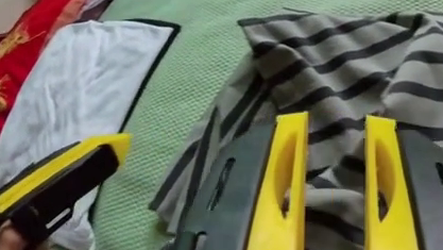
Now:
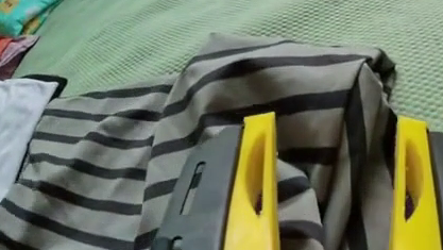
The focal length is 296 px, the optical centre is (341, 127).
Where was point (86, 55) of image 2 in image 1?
[200, 6]
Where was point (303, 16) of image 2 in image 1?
out of view
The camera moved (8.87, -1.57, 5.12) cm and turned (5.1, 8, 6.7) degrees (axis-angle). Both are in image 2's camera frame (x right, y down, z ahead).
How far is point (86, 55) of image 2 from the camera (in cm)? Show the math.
In image 1: (200, 6)
Lens distortion: too large to triangulate
Estimated depth ≈ 35.6 cm
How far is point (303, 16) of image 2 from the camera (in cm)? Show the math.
In image 1: out of view, so can't triangulate
Estimated depth ≈ 31.0 cm
